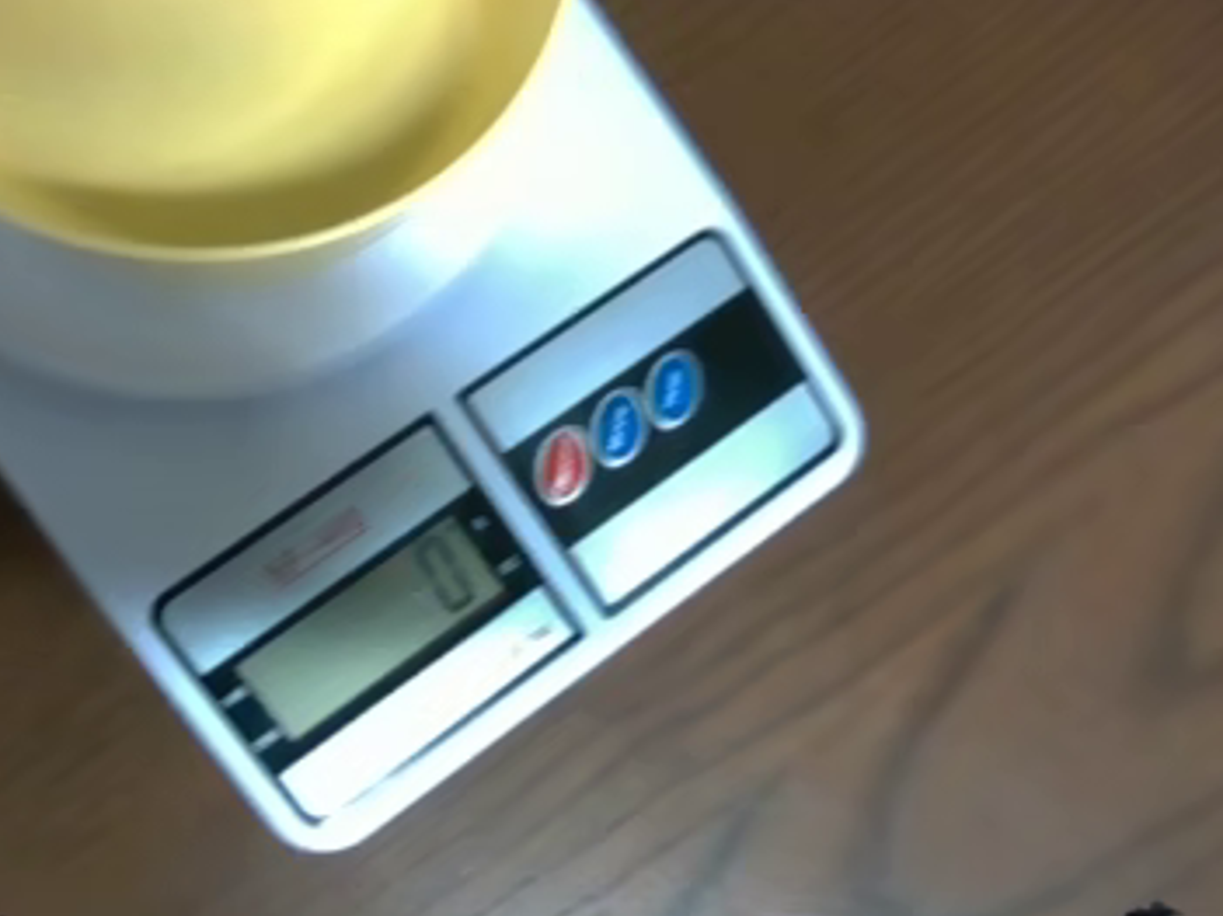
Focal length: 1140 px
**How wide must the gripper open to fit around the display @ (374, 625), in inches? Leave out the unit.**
0.8

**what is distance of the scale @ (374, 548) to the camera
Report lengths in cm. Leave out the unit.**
22.4

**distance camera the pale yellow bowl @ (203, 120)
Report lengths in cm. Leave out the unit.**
20.1

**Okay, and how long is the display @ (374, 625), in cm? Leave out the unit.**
5.2

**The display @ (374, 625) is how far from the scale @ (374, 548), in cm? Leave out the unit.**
1.5

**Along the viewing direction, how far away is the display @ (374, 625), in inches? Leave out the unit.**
8.9

